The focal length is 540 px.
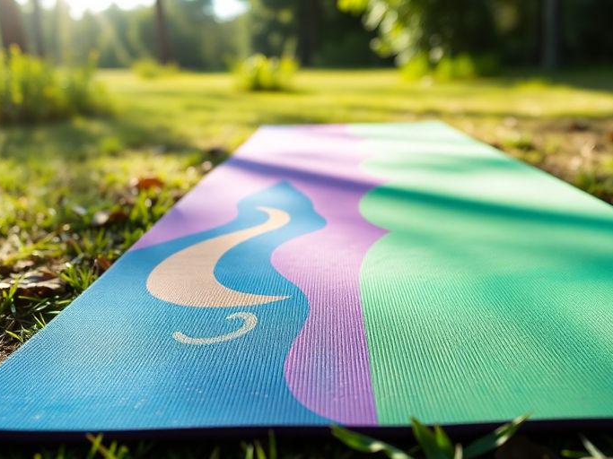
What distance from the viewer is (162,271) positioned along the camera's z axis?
53.7 inches

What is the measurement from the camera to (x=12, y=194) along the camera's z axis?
240cm

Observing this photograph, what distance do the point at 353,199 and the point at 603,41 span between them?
17.1 m

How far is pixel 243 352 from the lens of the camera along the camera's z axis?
0.97 metres

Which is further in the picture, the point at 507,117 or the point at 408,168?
the point at 507,117

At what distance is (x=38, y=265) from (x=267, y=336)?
2.80ft

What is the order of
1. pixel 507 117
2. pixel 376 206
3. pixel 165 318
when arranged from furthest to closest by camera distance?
pixel 507 117 → pixel 376 206 → pixel 165 318

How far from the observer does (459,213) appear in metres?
1.76

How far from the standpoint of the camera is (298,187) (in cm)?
219

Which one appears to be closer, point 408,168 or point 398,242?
point 398,242

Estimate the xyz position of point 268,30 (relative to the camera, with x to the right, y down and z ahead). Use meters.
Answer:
(-1.79, -9.53, 26.12)

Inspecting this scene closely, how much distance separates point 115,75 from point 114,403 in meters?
16.8

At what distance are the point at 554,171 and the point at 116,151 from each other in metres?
2.46

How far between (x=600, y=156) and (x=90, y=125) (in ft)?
12.9

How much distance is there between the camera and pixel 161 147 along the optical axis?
331 centimetres

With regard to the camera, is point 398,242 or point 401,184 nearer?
point 398,242

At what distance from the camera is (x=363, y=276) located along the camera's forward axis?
1.29 meters

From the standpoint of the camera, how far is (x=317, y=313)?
1.11 meters

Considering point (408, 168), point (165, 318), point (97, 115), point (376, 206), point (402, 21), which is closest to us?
point (165, 318)

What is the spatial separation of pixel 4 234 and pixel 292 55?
22.3m

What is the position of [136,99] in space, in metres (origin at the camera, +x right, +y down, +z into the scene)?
(-2.20, -1.68, 7.13)

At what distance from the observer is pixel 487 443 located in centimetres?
74

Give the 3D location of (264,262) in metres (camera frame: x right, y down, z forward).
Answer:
(-0.11, 0.08, 1.41)
